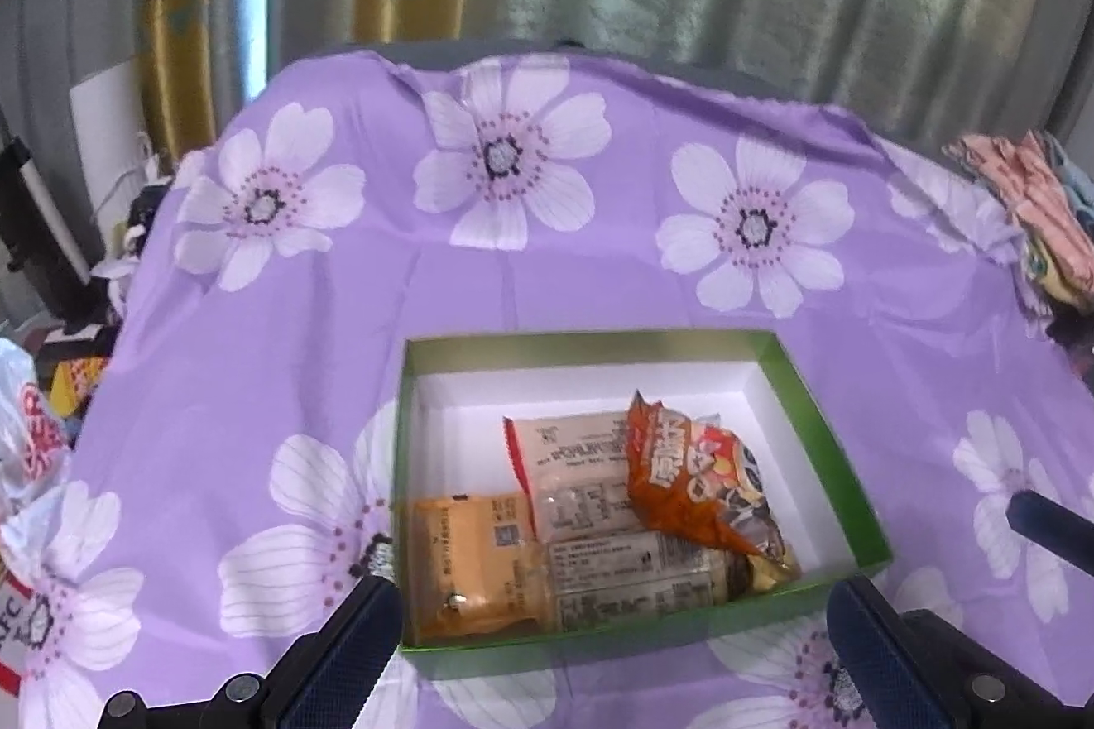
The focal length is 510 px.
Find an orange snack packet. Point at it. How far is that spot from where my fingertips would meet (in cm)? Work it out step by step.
Where the fingertips would meet: pixel (616, 563), depth ≈ 13.1 cm
Orange snack packet: pixel (693, 479), depth ≈ 23.1 cm
Ahead = object depth - fingertip depth = 23.1 - 13.1 = 10.0 cm
Right of the fingertips ≈ 3.5 cm
Down from the fingertips ≈ -1.3 cm
Total distance = √(ahead² + right² + down²) = √(10.0² + 3.5² + (-1.3)²) = 10.7 cm
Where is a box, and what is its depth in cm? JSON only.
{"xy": [458, 382], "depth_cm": 34.6}
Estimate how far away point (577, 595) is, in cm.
23.6
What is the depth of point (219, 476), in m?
0.282
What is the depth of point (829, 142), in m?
0.493
